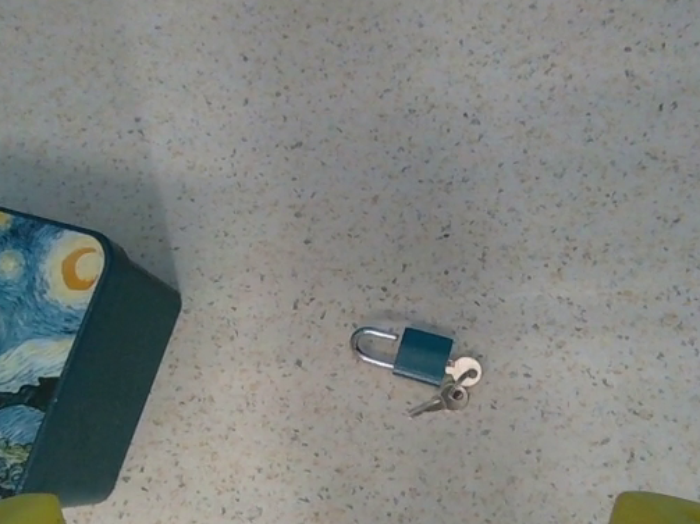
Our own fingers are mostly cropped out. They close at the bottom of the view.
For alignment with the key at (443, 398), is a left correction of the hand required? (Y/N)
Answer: N
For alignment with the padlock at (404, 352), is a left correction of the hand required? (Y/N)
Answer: N
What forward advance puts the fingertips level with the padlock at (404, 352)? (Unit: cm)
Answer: Approx. 16.4 centimetres
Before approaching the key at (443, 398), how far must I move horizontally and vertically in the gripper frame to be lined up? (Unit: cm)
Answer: Right by 5.5 centimetres, down by 8.1 centimetres
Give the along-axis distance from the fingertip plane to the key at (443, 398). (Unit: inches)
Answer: Approx. 6.1 inches
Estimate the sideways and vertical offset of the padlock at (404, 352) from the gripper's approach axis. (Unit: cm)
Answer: Right by 3.6 centimetres, down by 6.1 centimetres
